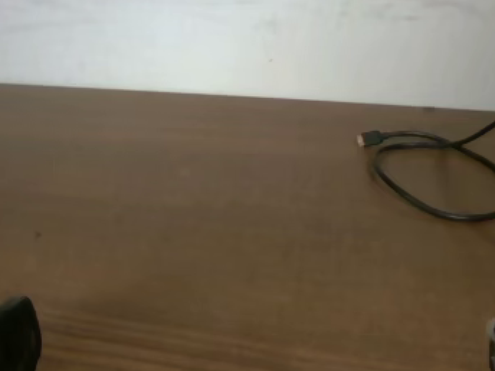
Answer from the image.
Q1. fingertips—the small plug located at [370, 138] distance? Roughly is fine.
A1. 44 cm

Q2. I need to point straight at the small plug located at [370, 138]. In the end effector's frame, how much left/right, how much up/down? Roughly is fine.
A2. 11 cm right / 13 cm down

